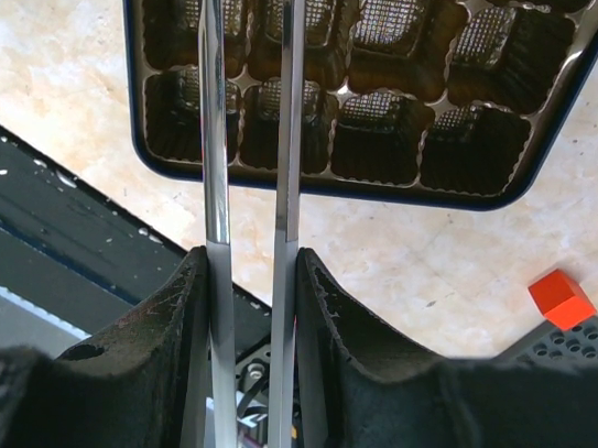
- Teleop here, how wide is the red toy brick near (560,298) so I can set the jaws in inches? Use a full sentence.
- A gripper closing on the red toy brick near (560,298) needs an opening of about 1.2 inches.
- How far is the red toy brick near (560,298) from me, looking through this camera in inches? Use a full sentence.
- The depth at the red toy brick near (560,298) is 12.1 inches.
